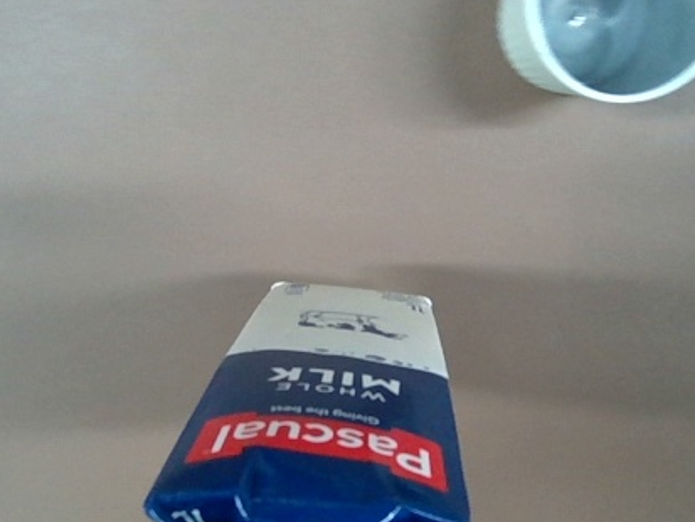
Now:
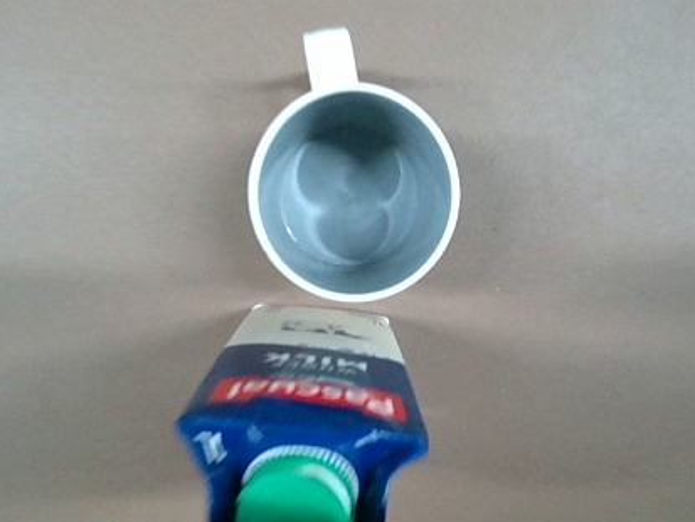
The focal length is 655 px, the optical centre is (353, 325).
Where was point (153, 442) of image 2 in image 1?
[368, 270]
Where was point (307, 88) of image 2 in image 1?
out of view
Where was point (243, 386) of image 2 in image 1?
moved
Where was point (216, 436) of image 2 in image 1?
moved
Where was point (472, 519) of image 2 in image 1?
[668, 342]
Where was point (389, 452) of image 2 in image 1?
moved
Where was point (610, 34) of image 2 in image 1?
out of view
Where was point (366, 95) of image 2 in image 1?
out of view
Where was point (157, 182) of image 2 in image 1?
[378, 8]
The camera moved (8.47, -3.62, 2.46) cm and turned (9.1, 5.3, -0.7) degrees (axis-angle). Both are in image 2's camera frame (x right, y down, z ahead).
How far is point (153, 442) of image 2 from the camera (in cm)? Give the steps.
Same point in image 1: (368, 270)
Lens distortion: small
Without the rotation = (368, 270) rotated by (-9.1, -5.3, 0.7) degrees = (307, 374)
Shift in x = 307 - 153 = 154 px
Pixels from centre = 307 - 353 = -46 px
Depth = (focal length * move right - pixels from centre * move ahead) / shift = (655 * 8.47 - (-46) * 2.46) / 154 = (5547.85 - (-113.16)) / 154 = 5661.01 / 154 = 36.8 cm
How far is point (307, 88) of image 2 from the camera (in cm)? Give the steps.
Same point in image 1: out of view, so can't triangulate
Estimated depth: about 33.4 cm
